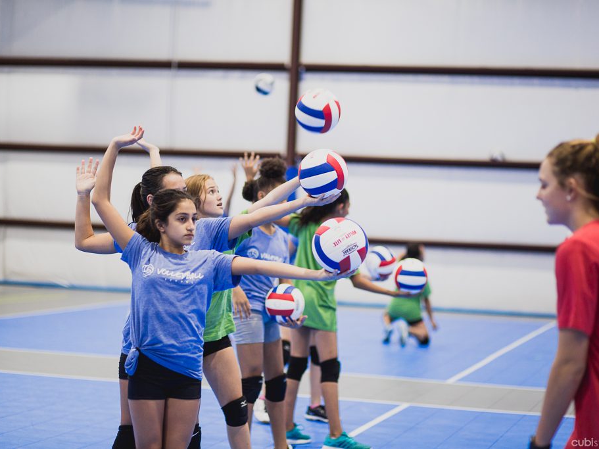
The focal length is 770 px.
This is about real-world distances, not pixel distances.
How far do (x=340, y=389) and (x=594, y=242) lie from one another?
20.1 feet

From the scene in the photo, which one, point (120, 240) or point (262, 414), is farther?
point (262, 414)

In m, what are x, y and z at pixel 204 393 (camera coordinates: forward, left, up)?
(7.82, 0.97, -1.73)

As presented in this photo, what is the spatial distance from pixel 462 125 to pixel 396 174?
1821 millimetres

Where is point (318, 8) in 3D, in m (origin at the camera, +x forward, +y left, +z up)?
(17.77, -0.44, 5.02)

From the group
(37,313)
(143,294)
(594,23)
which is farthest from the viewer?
(594,23)

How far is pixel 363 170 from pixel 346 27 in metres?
3.32

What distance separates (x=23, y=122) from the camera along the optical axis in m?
18.9

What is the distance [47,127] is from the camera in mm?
18773

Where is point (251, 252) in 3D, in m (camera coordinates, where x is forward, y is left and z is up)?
(5.44, 0.34, -0.20)

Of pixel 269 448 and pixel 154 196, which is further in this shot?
pixel 269 448

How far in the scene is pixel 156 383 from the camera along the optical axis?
140 inches

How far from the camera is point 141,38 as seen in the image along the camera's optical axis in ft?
60.6

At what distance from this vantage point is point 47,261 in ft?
61.5

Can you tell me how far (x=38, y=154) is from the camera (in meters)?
18.7

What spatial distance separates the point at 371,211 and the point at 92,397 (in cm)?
1100

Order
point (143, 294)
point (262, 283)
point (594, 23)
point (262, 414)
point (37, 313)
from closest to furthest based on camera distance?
point (143, 294), point (262, 283), point (262, 414), point (37, 313), point (594, 23)

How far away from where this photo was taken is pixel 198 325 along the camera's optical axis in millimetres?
3693

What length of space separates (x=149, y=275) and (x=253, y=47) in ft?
49.2

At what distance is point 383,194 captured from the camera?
1746cm

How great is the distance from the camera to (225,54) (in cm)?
1812

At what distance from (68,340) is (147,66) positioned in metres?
9.34
